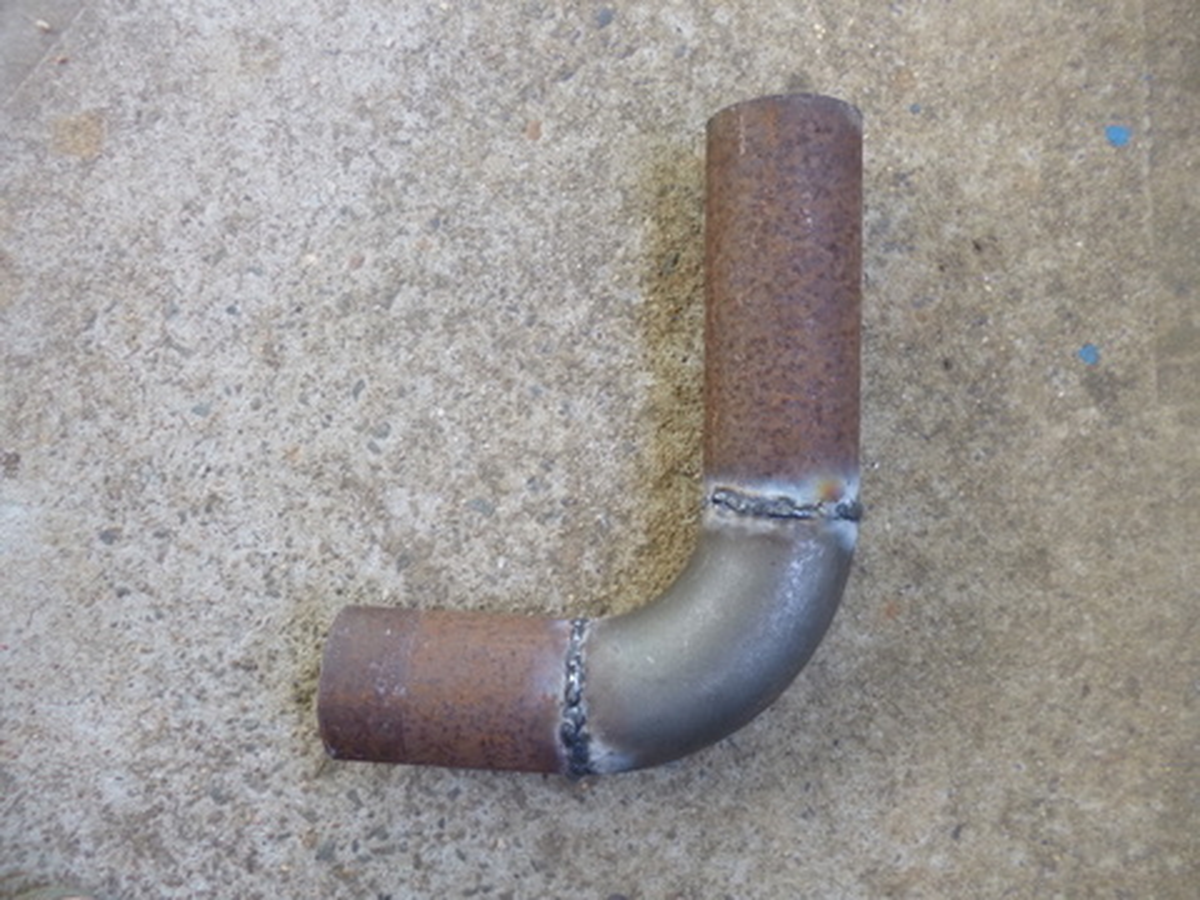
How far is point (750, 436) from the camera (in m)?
0.301
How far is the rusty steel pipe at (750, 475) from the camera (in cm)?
33.2
